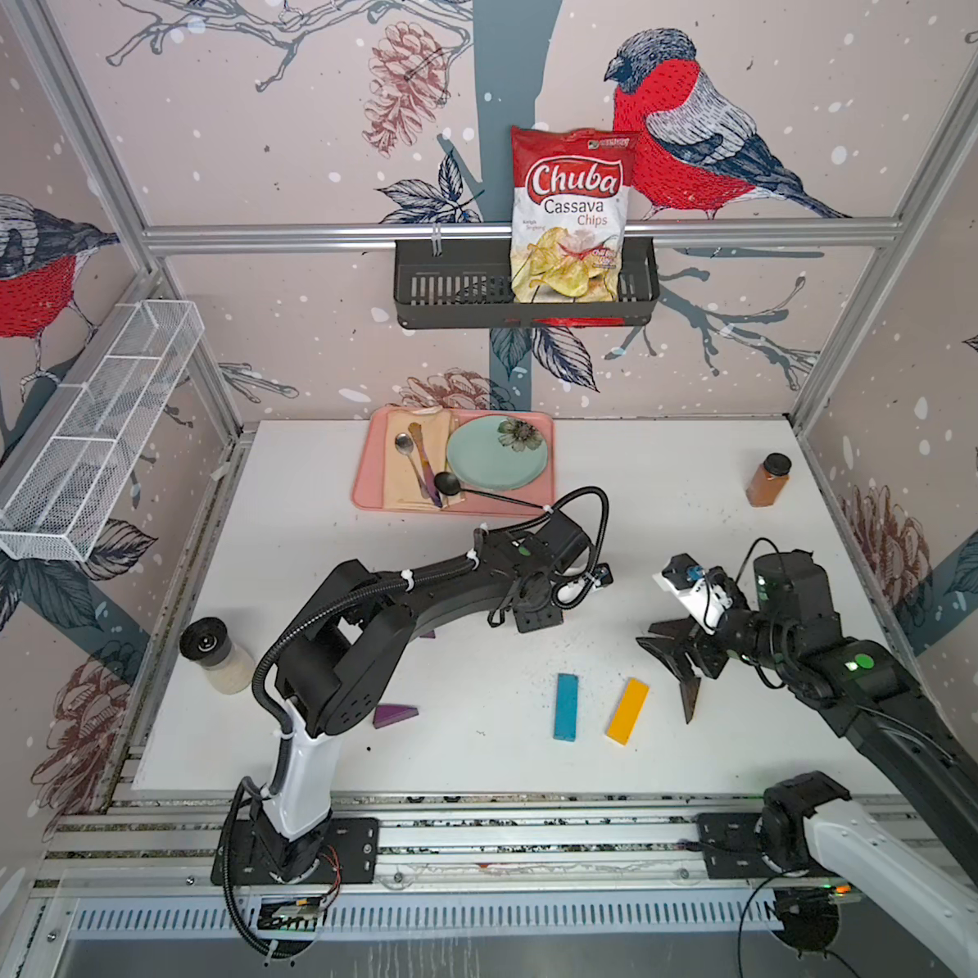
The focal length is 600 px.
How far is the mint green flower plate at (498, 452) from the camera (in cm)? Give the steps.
Actual size ≈ 19.9 cm
Edge pixels: (446, 452), (549, 452)
Size in the image = 549 − 446 = 103 px
Depth = focal length × actual size ÷ size in the image = 600 × 19.9 ÷ 103 = 115.9 cm
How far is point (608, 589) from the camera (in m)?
0.853
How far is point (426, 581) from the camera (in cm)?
57.2
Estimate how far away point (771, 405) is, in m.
1.253
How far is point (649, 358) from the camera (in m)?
1.165
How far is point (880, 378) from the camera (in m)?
1.039
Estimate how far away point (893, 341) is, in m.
0.988
